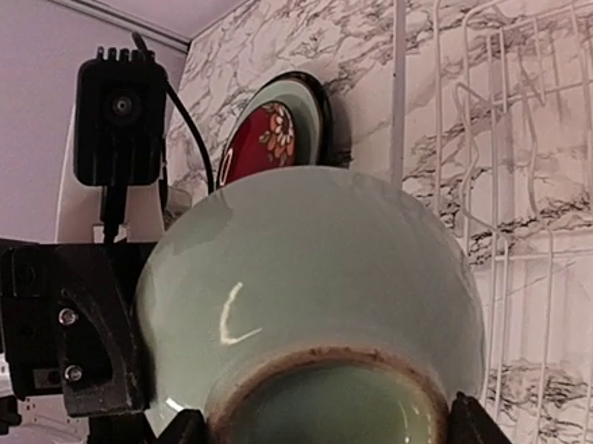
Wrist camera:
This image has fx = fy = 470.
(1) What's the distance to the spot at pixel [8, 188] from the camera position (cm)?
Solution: 77.4
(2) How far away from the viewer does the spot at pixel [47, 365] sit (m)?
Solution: 0.162
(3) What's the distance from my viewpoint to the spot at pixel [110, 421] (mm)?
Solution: 671
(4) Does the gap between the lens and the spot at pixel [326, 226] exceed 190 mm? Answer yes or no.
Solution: no
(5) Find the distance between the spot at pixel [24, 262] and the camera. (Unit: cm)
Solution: 15.6
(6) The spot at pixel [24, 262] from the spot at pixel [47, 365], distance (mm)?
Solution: 42
